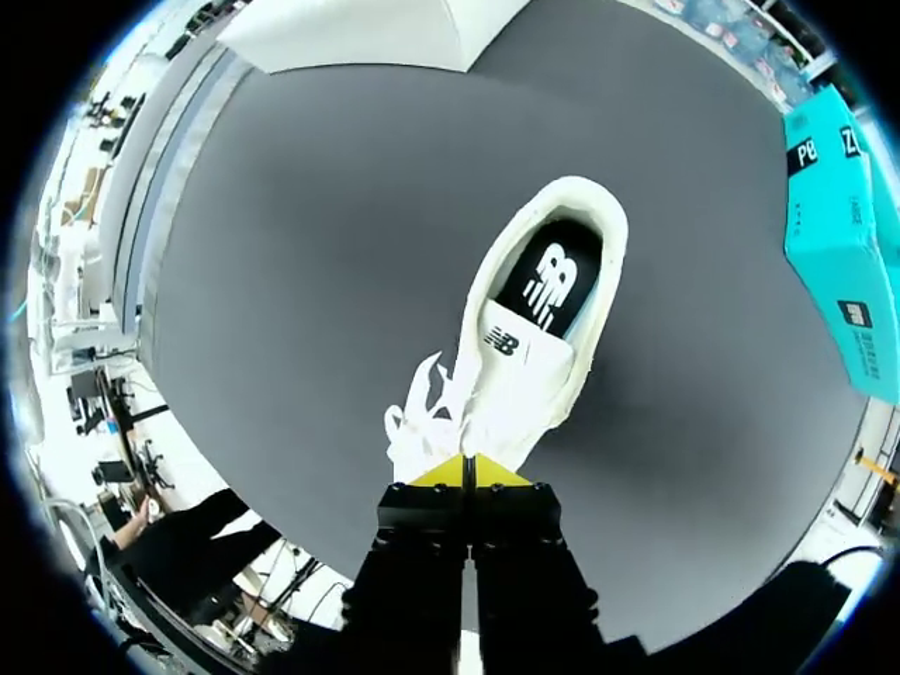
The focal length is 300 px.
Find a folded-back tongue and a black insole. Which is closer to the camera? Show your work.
Folded-back tongue: at (526, 364), depth ≈ 14.5 cm
Black insole: at (554, 274), depth ≈ 19.5 cm
Depths: 14.5 < 19.5
Answer: folded-back tongue
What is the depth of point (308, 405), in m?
0.28
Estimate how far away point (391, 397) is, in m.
0.27
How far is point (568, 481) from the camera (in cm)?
25.4
